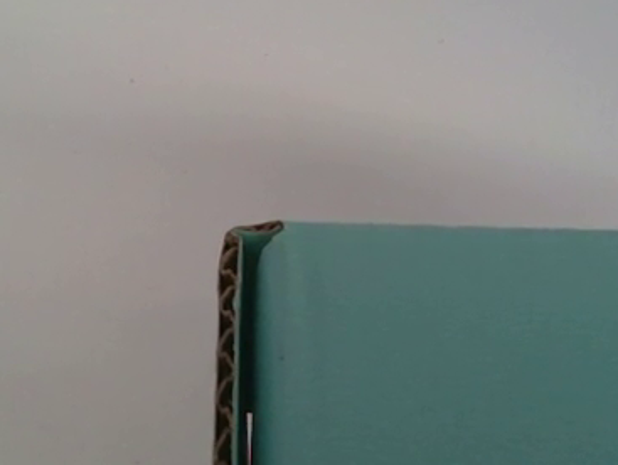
Give me the depth of the spot at 177,112. Around 32.9 centimetres.
26 centimetres — is the spot at 135,37 closer than that to the camera? No.
Let me know the depth of the spot at 76,54. Around 33.0 centimetres.
Has the spot at 177,413 got more than 43 centimetres of space between it and the camera? No.
Distance from camera: which is greater, the spot at 26,174 or the spot at 332,184? The spot at 332,184.
Tell me the distance from the viewpoint to the spot at 22,351. Around 24.1 centimetres.
